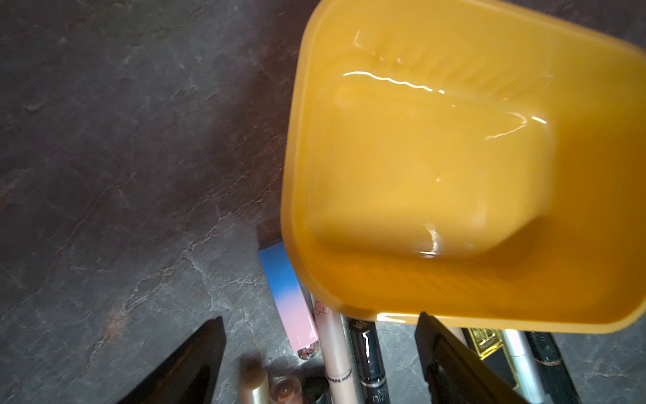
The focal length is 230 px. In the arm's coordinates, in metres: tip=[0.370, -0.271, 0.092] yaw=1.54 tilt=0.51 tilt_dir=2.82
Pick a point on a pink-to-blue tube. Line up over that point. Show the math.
Pink-to-blue tube: at (288, 297)
Where the gripper would land: (304, 273)
Error right in the picture ≈ -0.012 m
Error up in the picture ≈ -0.009 m
Picture right, in the arm's axes = (cos(yaw), sin(yaw)) = (cos(1.54), sin(1.54)) = (0.031, 1.000)
Picture up, in the arm's axes = (-sin(yaw), cos(yaw)) = (-1.000, 0.031)
Move = error right · picture right + error up · picture up = -0.012 · (0.031, 1.000) + (-0.009) · (-1.000, 0.031) = (0.009, -0.012) m
New position = tip + move = (0.370, -0.271) + (0.009, -0.012) = (0.379, -0.283) m
Distance to move = √(0.009² + (-0.012)²) = 0.015 m
Lined up to begin with (within 0.02 m)? 0.015 < 0.02, so yes
